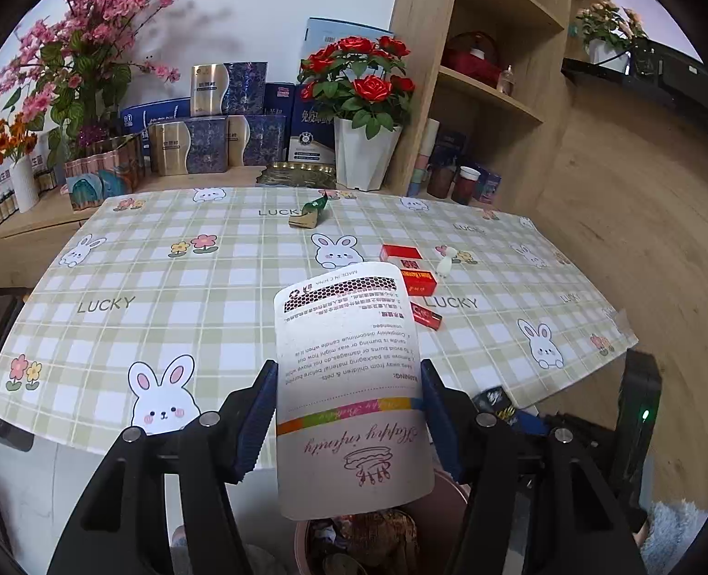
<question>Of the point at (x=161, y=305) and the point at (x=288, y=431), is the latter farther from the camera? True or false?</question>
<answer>False</answer>
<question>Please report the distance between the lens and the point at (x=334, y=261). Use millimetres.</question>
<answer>404 mm</answer>
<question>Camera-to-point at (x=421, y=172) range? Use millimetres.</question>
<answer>733 mm</answer>
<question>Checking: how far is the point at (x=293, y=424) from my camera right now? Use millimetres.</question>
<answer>98 mm</answer>
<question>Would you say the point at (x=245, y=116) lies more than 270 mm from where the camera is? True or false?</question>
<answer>True</answer>
